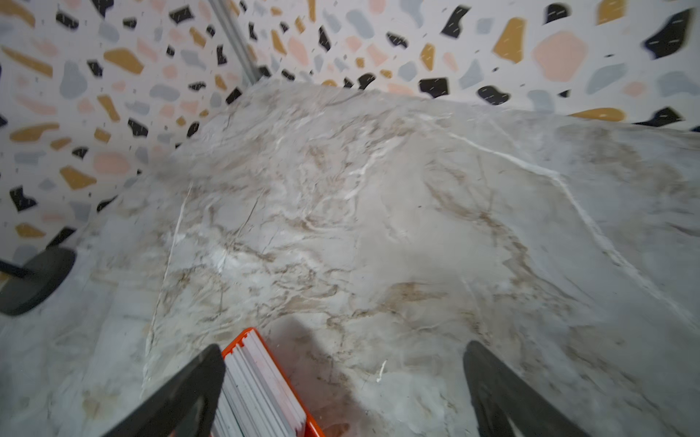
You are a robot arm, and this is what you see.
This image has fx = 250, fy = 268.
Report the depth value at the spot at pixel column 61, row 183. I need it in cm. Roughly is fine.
about 50 centimetres
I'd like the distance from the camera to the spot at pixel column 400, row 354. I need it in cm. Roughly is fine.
about 23 centimetres
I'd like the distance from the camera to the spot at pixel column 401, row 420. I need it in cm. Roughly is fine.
about 20 centimetres
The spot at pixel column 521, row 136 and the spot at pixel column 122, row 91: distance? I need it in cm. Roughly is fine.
about 76 centimetres
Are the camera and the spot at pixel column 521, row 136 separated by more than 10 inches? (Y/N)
Y
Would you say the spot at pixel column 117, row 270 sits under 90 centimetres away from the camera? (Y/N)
Y
